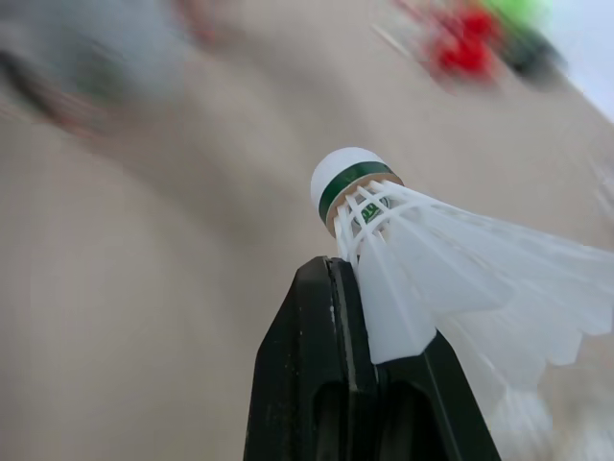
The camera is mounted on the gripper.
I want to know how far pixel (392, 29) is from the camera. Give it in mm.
466
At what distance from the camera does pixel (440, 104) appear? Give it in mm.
411
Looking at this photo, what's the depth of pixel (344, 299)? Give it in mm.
68
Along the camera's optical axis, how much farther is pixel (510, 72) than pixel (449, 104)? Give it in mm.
82
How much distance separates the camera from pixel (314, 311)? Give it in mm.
66
